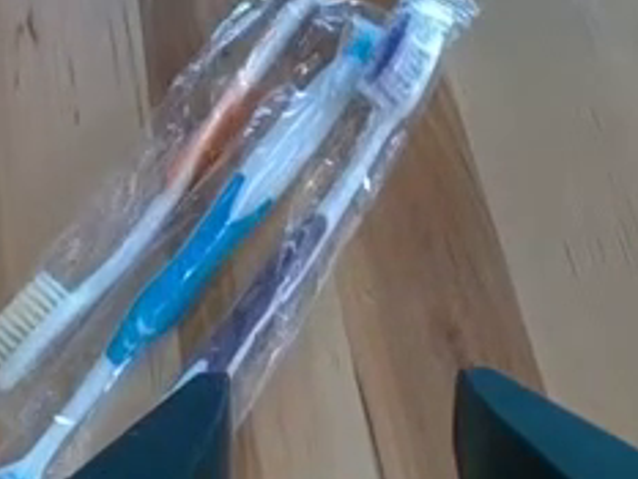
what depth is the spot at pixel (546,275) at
22.8 cm
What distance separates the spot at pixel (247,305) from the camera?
23.2 cm
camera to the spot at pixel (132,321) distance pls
23.2 cm
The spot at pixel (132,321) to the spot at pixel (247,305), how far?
3.1 cm
